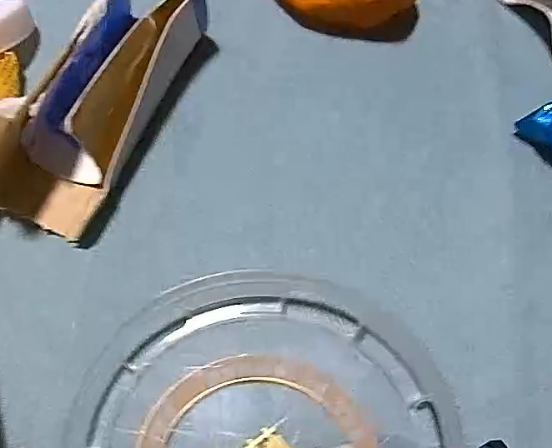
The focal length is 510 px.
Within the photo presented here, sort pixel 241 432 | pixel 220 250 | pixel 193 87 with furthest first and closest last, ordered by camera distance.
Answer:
pixel 193 87 → pixel 220 250 → pixel 241 432

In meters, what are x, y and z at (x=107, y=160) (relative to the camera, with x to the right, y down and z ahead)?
(-0.045, -0.018, 0.133)

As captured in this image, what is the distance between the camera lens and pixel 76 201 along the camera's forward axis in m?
0.13

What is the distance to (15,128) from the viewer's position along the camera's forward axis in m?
0.12

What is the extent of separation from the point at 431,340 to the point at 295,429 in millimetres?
40

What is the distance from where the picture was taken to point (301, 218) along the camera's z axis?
136mm

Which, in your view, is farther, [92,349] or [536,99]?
[536,99]

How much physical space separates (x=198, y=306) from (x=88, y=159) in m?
0.05

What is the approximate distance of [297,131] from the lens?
14.9cm

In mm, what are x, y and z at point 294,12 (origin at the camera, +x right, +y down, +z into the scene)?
(7, -76, 172)

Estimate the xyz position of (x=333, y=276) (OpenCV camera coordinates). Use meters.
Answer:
(0.015, 0.013, 0.129)

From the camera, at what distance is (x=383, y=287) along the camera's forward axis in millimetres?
128

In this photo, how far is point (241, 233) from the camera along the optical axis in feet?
0.44

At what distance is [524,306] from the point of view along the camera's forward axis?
0.414 ft

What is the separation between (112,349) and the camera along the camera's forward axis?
0.395 feet

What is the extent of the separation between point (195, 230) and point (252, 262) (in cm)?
1.8

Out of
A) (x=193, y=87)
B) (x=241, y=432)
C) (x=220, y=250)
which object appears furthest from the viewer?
(x=193, y=87)

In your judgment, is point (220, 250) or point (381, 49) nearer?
point (220, 250)

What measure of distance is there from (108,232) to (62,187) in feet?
0.06

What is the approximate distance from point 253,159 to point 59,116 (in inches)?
2.16

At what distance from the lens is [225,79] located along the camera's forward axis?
0.16 metres

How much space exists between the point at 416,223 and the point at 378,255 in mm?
15
